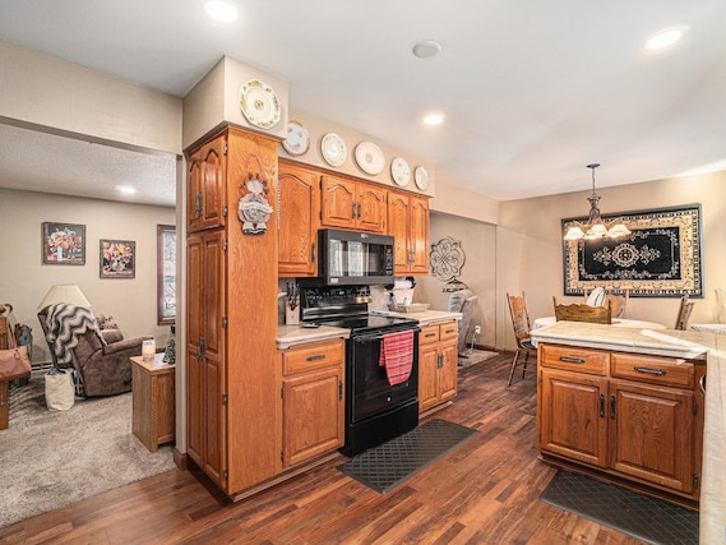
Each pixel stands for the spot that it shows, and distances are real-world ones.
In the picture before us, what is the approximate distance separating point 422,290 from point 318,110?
16.5ft

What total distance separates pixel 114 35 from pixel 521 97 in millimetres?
2479

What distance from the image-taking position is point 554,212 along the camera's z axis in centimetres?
563

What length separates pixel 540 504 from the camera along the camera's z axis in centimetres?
215

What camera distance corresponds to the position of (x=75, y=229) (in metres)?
5.56

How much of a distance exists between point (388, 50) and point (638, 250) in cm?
461

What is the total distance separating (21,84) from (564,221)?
5.95 m

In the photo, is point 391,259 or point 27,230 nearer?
point 391,259

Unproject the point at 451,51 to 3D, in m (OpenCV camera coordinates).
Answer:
(0.50, -1.24, 2.09)

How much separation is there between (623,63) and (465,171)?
236cm

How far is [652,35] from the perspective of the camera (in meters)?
1.90

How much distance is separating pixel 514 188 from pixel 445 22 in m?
3.87

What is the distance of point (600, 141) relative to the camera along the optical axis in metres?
3.41

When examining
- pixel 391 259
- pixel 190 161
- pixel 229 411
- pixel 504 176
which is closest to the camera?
pixel 229 411

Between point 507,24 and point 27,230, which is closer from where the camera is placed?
point 507,24

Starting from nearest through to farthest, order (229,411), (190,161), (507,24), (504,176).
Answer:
(507,24) → (229,411) → (190,161) → (504,176)

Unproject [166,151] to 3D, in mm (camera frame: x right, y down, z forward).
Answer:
(-1315, -814, 2545)

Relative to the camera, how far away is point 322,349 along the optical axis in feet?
8.56

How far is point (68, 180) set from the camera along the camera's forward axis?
4.67 metres

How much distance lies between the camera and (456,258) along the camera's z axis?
6849mm

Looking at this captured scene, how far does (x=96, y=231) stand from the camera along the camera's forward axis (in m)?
5.73

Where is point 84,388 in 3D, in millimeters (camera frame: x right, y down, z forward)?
(-2939, 1228, 4042)

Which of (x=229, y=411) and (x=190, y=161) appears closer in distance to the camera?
(x=229, y=411)
